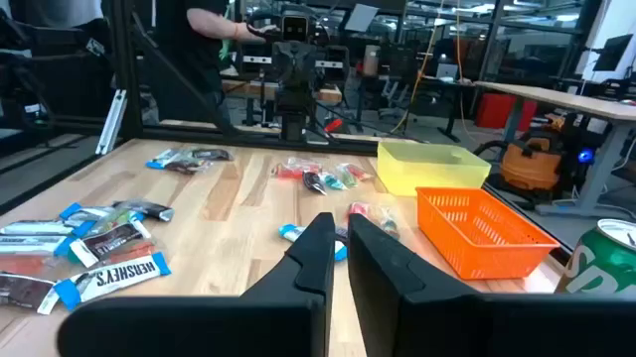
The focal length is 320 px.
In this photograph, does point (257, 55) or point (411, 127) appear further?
point (411, 127)

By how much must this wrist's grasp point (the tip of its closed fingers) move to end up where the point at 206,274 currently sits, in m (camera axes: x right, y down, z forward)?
(-0.128, 0.084, 0.233)

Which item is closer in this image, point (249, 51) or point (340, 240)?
point (340, 240)

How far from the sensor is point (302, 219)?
1.536 feet

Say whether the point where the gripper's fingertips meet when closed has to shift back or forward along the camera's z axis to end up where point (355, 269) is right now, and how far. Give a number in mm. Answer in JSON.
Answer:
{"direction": "back", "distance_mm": 18}

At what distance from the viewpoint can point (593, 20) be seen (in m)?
3.635

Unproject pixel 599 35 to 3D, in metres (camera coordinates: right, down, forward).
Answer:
(3.110, -1.565, 3.533)

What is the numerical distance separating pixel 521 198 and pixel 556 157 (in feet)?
1.429

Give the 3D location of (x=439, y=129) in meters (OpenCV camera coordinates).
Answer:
(1.574, -0.616, 4.151)

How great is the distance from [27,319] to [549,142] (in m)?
3.371

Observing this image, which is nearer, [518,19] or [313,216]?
[313,216]

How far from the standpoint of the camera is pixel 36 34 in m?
0.648

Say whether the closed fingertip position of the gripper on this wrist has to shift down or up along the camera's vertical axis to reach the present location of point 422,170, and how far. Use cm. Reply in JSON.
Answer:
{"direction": "up", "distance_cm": 3.1}

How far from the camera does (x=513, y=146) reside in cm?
287.3

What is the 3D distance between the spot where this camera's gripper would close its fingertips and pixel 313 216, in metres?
0.374

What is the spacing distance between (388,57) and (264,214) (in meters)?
4.135

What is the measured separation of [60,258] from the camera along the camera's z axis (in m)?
0.338

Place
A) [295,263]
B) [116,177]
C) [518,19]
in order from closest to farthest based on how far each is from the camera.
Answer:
[295,263], [116,177], [518,19]

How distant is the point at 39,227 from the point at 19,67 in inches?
19.06

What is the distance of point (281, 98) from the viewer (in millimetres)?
698

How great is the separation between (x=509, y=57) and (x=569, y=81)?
730mm

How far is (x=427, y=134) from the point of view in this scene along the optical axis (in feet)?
12.603

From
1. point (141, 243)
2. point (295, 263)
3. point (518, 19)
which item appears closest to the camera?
point (295, 263)

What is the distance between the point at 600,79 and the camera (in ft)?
10.907

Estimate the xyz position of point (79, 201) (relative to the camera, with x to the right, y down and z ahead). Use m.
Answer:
(-0.332, 0.034, 0.448)

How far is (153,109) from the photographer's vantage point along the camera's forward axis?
30.55 inches

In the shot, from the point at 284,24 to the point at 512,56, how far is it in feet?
14.294
